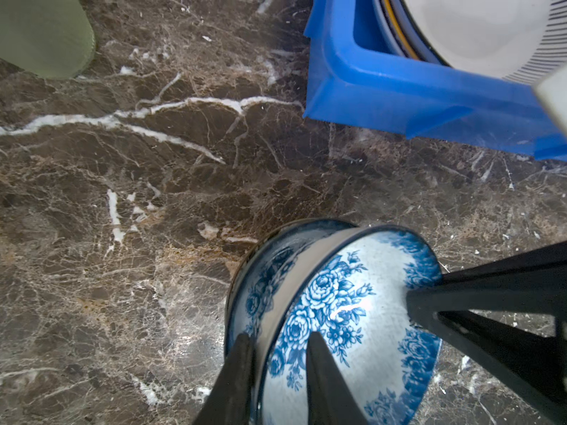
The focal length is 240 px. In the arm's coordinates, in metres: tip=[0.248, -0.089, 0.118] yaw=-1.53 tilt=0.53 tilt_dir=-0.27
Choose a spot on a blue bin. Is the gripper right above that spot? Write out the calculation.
Blue bin: at (393, 83)
Going straight down, the gripper lands at: (251, 281)
Offset right in the picture ≈ 0.066 m
Offset up in the picture ≈ 0.115 m
Picture right, in the arm's axes = (cos(yaw), sin(yaw)) = (cos(-1.53), sin(-1.53)) = (0.041, -0.999)
Picture up, in the arm's axes = (-sin(yaw), cos(yaw)) = (0.999, 0.041)
Move = offset right · picture right + offset up · picture up = 0.066 · (0.041, -0.999) + 0.115 · (0.999, 0.041) = (0.118, -0.061) m
Target = tip + move = (0.248, -0.089) + (0.118, -0.061) = (0.366, -0.150) m
Length of the move = √(0.118² + (-0.061)²) = 0.133 m
Lined up (within 0.02 m)? 0.133 ≥ 0.02, so no
